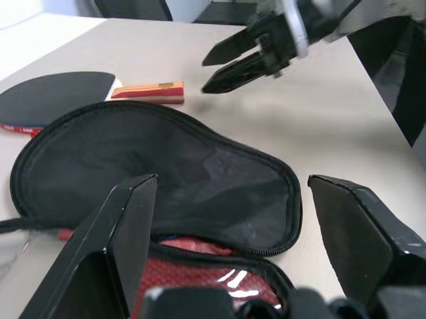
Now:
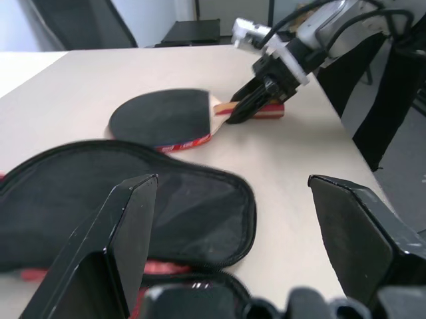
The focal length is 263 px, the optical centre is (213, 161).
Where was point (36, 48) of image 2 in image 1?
[74, 13]
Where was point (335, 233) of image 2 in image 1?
on the gripper
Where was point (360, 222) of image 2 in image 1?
on the gripper
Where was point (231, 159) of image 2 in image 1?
[275, 143]
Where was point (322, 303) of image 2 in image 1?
on the gripper
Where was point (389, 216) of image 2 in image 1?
on the gripper
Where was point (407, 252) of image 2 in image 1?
on the gripper
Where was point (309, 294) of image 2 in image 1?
on the gripper
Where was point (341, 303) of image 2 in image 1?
on the gripper
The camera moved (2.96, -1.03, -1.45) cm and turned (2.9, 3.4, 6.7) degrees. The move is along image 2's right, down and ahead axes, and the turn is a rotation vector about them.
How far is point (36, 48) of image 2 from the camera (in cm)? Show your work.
Match in image 1: (74, 13)
Lens distortion: small
Corrected for the turn = (74, 13) rotated by (-2.9, -3.4, -6.7) degrees = (41, 43)
Parallax in x = 41 - 36 = 5 px, too small to triangulate
Estimated depth ≈ 95.9 cm
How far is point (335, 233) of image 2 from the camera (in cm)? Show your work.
Match in image 1: it moves with the camera, so can't triangulate
Estimated depth ≈ 8.2 cm
